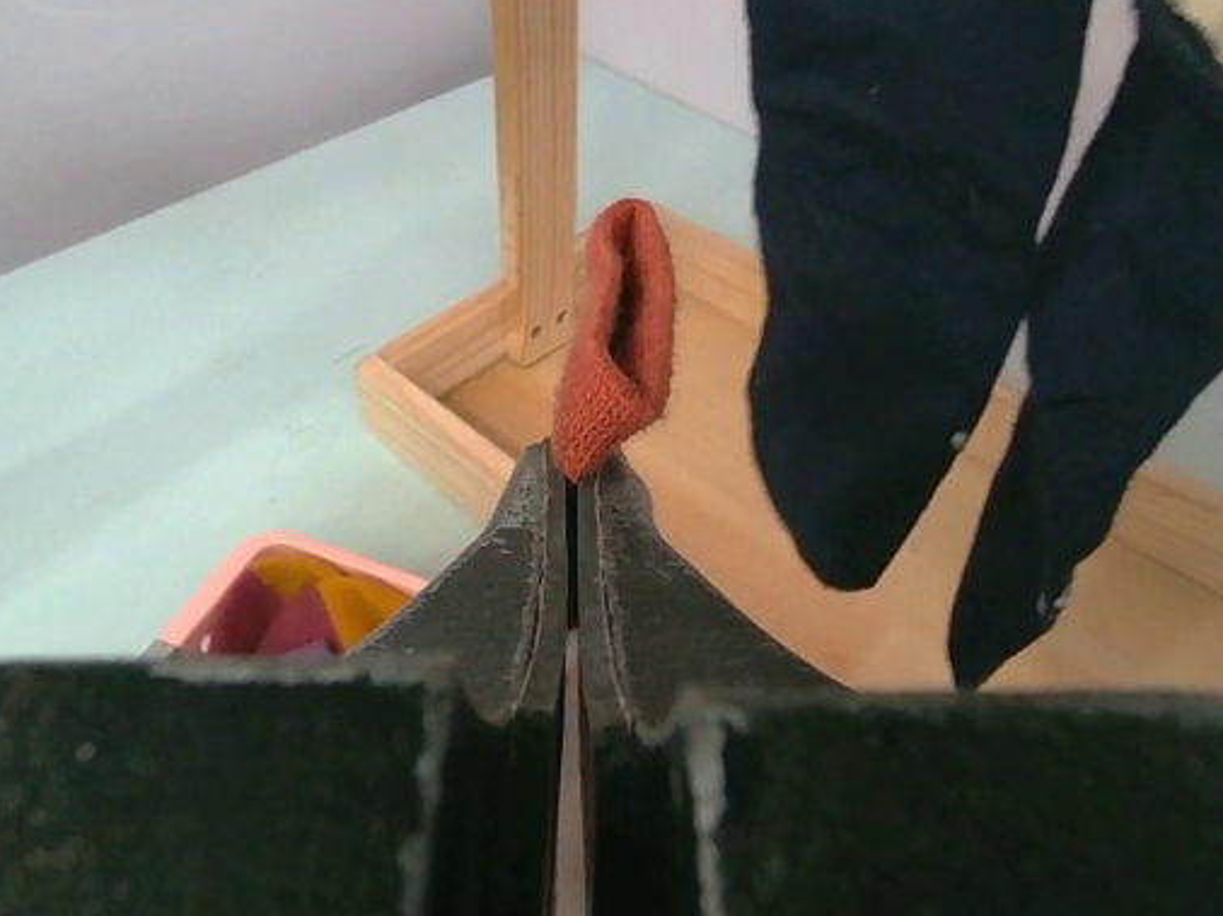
If I'm looking through this camera, how far away is the rust-red sock @ column 622, row 332 in centimetres? Leave out the unit.
Answer:
14.7
Ignore everything else; how wide is the rust-red sock @ column 622, row 332 in centimetres? Leave out the unit.
Answer:
1.3
